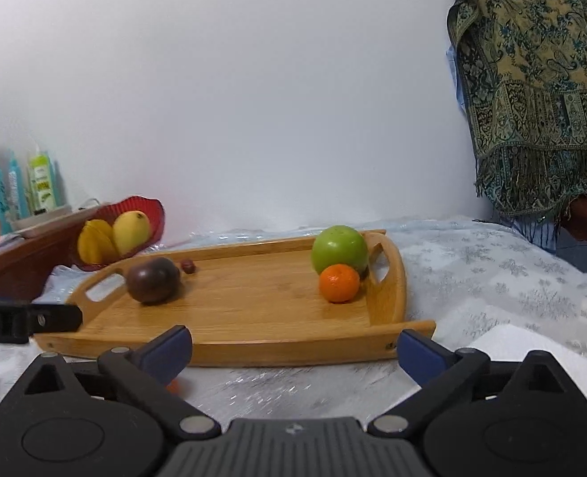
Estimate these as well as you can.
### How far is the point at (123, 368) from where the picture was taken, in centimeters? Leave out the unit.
7.6

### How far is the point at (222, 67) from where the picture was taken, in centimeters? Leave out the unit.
70.7

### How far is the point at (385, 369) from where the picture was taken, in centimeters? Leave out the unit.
20.9

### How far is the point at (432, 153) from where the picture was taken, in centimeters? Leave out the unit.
70.7

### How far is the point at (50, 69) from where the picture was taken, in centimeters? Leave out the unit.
73.1

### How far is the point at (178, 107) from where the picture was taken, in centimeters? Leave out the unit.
74.3

